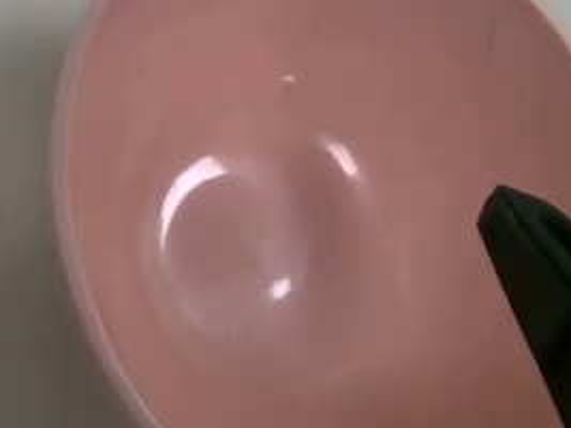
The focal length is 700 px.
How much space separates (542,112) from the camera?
19.9 cm

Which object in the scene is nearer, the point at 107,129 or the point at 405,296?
the point at 107,129

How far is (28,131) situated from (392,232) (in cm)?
11.4

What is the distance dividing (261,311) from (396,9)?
3.63 inches

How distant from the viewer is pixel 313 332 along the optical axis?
0.696 feet

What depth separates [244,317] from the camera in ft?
0.679

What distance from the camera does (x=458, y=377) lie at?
19.4cm

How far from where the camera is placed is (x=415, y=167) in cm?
22.0

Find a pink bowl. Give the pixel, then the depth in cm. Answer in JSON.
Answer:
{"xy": [343, 249], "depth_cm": 22.1}

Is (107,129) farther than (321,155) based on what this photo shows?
No

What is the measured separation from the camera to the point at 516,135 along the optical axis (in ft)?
0.668

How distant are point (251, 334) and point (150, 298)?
3.4cm

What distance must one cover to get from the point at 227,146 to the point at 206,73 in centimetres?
2.4

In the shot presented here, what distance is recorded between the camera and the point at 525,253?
12.1 cm

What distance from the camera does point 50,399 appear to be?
0.611 feet

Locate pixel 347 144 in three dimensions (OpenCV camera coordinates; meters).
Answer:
(0.018, -0.021, 0.224)

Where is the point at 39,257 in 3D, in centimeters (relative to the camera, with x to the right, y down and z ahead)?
(-7.1, 1.3, 19.5)
